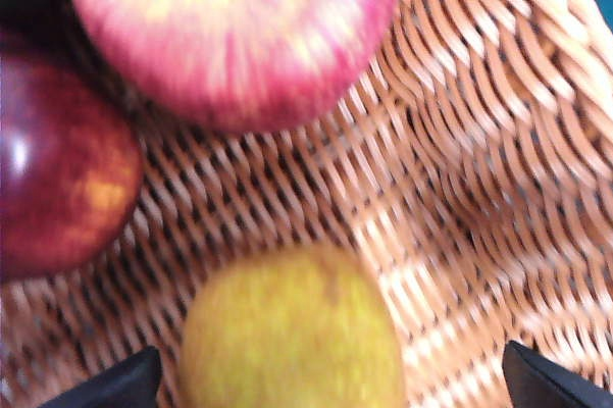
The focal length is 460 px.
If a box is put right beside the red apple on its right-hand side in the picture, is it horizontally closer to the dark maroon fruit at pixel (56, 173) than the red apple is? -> no
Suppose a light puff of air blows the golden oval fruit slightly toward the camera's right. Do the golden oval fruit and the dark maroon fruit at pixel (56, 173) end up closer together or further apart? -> further apart
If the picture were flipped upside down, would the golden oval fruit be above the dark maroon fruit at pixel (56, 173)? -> yes
